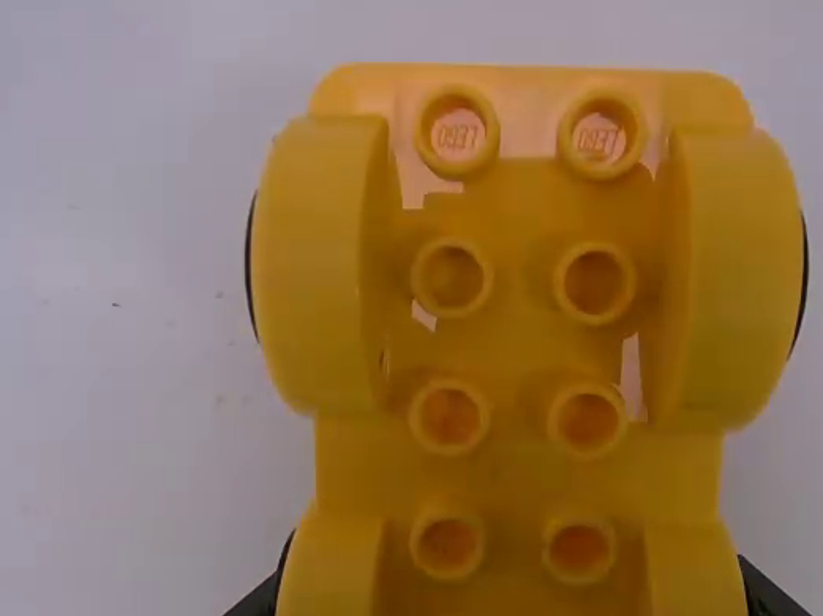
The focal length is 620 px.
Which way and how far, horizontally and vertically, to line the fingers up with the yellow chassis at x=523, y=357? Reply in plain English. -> 0.2 centimeters right and 4.2 centimeters up to line up with the yellow chassis at x=523, y=357.
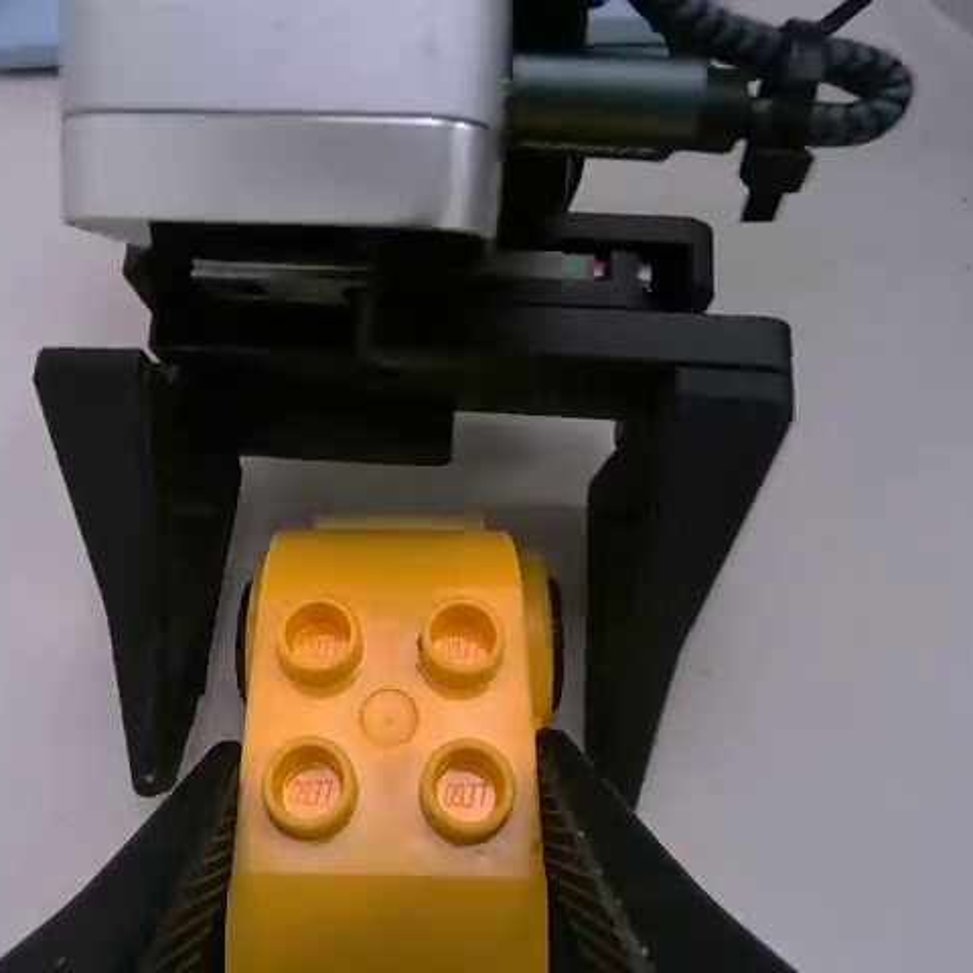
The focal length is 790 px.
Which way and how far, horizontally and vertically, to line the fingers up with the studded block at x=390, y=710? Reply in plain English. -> 0.0 centimeters right and 1.3 centimeters up to line up with the studded block at x=390, y=710.
